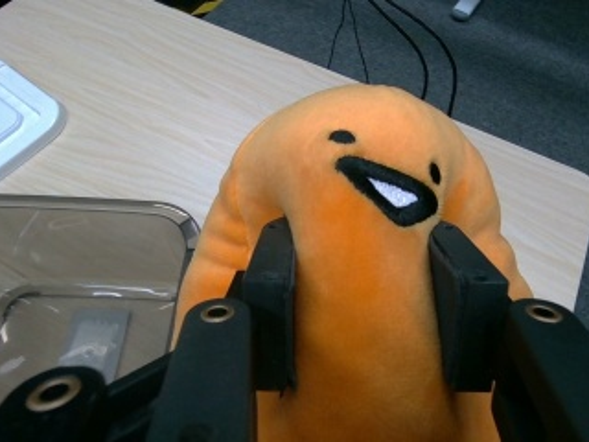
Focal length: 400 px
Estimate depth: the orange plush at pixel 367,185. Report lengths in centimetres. Approximately 8.0 centimeters.
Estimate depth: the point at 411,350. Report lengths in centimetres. Approximately 7.8 centimeters.
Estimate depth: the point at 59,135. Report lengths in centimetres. Approximately 47.7 centimeters.
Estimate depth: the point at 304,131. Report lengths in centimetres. Approximately 8.7 centimeters.
